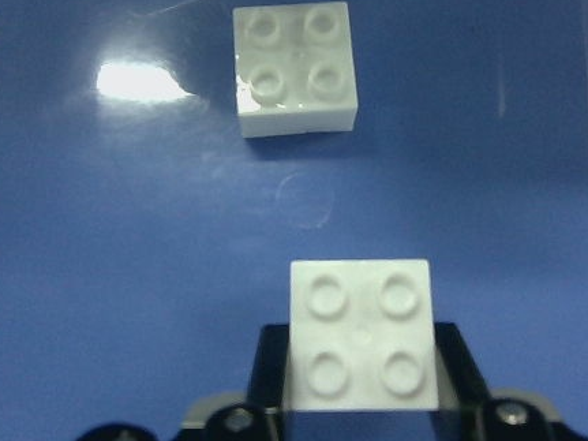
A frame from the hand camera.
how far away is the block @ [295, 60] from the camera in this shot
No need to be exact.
approx. 171 millimeters

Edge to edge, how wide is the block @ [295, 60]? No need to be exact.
approx. 31 millimeters

